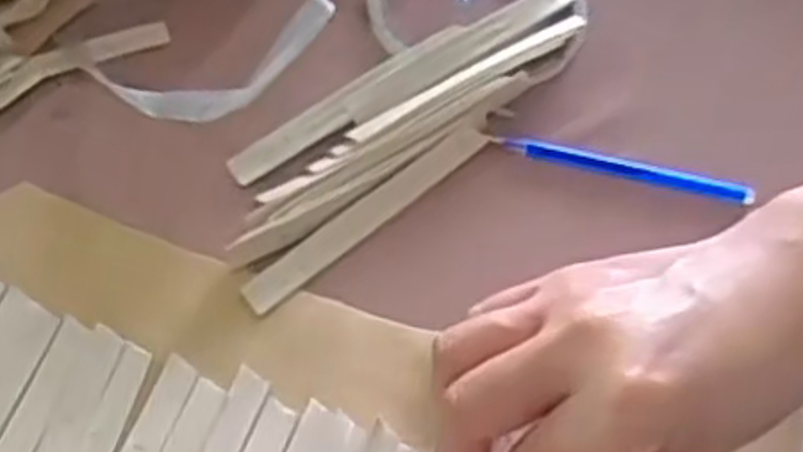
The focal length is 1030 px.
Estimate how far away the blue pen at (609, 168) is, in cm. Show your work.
Edge pixels: (495, 139), (754, 197)
Real span parallel to the image plane: about 10.6 cm
Apparent span = sqrt((754 - 495)^2 + (197 - 139)^2) = 265 px
Depth = focal length * real span / apparent span = 1030 * 10.6 / 265 = 41.2 cm
